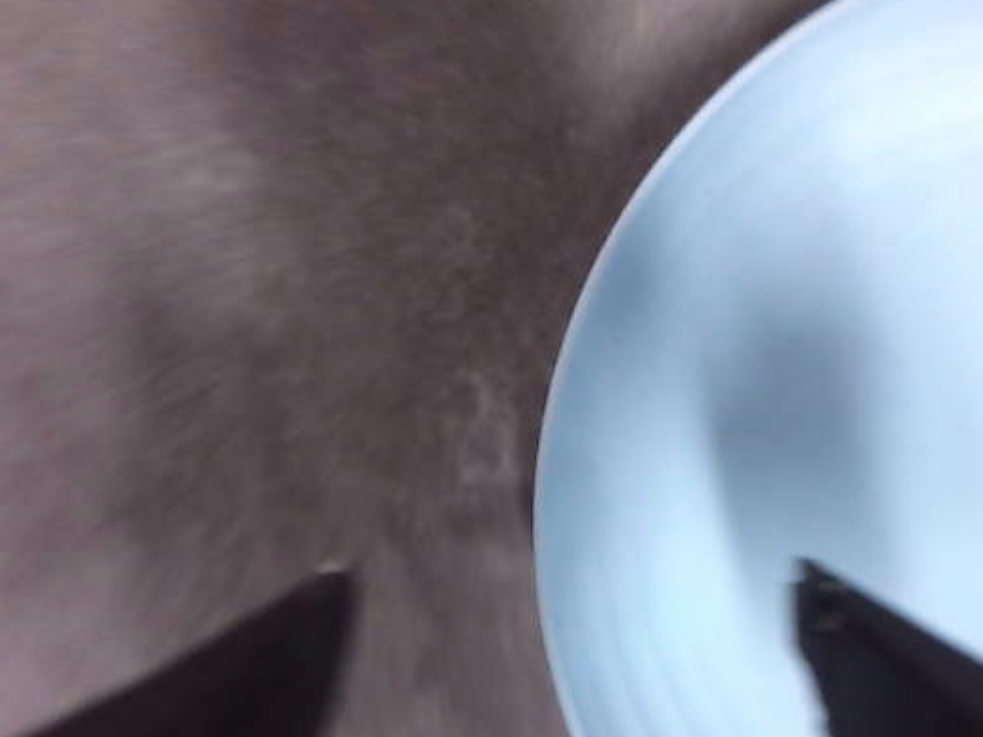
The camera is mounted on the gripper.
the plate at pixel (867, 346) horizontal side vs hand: right
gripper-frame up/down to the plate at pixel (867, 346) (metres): 0.023 up
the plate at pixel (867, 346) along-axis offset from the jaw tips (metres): 0.054
